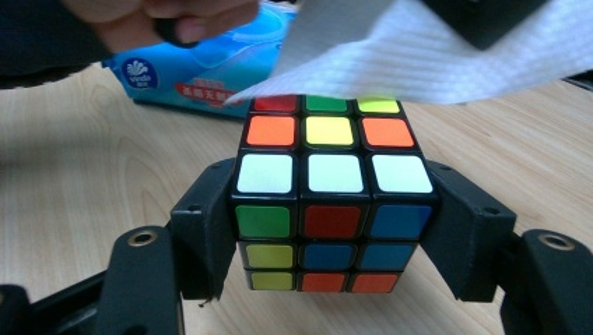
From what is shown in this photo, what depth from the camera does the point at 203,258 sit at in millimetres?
66

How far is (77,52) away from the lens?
5.37 inches

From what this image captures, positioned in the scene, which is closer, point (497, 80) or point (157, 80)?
point (497, 80)

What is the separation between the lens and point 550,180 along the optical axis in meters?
0.241

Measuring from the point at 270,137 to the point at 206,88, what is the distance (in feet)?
0.606

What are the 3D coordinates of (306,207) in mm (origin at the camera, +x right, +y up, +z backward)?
(3, -9, -73)

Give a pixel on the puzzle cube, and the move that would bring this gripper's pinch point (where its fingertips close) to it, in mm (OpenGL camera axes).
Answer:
[334,210], offset (1, -2, 38)

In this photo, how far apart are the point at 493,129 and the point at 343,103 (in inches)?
9.84

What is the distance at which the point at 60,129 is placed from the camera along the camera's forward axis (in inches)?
9.96

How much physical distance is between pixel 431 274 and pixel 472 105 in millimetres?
216

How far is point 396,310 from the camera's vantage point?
0.530 ft

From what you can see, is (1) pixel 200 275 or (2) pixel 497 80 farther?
(2) pixel 497 80

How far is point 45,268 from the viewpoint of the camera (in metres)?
0.167

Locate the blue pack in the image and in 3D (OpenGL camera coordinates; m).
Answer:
[203, 74], at (-0.073, 0.075, -0.241)

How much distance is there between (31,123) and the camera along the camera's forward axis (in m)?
0.256

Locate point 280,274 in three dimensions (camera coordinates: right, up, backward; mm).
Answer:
(-5, -34, -98)

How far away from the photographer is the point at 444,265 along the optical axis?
75mm

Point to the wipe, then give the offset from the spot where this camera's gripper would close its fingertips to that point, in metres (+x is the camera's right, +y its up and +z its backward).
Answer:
(420, 56), offset (0.036, 0.048, 0.005)

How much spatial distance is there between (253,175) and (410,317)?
13.4 centimetres
